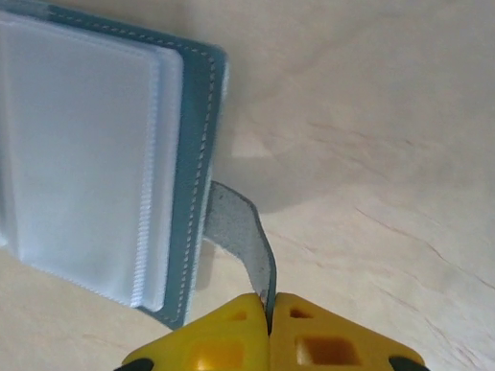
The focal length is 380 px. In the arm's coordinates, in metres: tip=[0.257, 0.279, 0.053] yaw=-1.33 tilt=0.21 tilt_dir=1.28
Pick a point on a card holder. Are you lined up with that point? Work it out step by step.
Card holder: pixel (91, 111)
Going straight down, the gripper lands at: (290, 233)
Error right in the picture ≈ -0.060 m
Error up in the picture ≈ 0.045 m
Picture right, in the arm's axes = (cos(yaw), sin(yaw)) = (cos(-1.33), sin(-1.33)) = (0.238, -0.971)
Picture up, in the arm's axes = (-sin(yaw), cos(yaw)) = (0.971, 0.238)
Move = error right × picture right + error up × picture up = -0.060 × (0.238, -0.971) + 0.045 × (0.971, 0.238) = (0.029, 0.069) m
Goal = tip + move = (0.257, 0.279) + (0.029, 0.069) = (0.286, 0.348) m
Distance to move = √(0.029² + 0.069²) = 0.075 m
Lined up (within 0.02 m)? 0.075 ≥ 0.02, so no
